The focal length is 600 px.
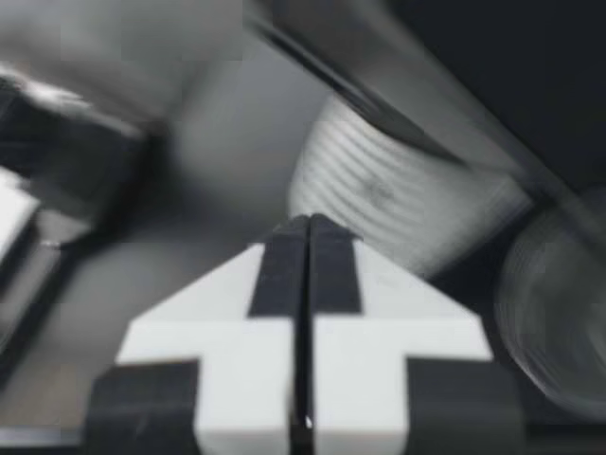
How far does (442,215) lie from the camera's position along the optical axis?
0.348 m

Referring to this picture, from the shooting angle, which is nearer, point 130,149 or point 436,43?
point 436,43

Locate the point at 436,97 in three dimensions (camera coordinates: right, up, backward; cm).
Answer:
(5.7, 5.9, -25.5)

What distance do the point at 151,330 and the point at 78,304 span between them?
66.4cm

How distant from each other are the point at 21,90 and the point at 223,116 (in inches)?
8.94

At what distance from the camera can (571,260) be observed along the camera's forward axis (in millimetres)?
311

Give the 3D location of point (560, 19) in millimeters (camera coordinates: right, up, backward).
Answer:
(99, 83, -229)

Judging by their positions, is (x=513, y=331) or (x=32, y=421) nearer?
(x=513, y=331)

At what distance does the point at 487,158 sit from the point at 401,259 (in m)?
0.078

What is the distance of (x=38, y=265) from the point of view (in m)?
0.813

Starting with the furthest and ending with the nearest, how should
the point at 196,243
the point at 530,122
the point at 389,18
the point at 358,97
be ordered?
1. the point at 196,243
2. the point at 358,97
3. the point at 530,122
4. the point at 389,18

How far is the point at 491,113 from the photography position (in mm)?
255

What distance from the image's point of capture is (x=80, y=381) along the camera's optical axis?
612mm

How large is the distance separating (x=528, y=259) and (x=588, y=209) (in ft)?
0.130

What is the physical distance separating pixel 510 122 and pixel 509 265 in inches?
4.00

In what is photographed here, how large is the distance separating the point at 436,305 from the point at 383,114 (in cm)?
28.0

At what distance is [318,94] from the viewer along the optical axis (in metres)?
0.541

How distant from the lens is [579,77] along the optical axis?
25.5cm

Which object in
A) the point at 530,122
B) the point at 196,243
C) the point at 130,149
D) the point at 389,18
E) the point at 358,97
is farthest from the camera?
the point at 130,149

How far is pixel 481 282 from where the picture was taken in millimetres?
344

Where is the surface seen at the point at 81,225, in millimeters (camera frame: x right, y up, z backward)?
(-260, 13, -717)

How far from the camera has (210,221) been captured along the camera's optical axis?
571 millimetres

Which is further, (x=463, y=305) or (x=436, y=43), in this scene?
(x=463, y=305)
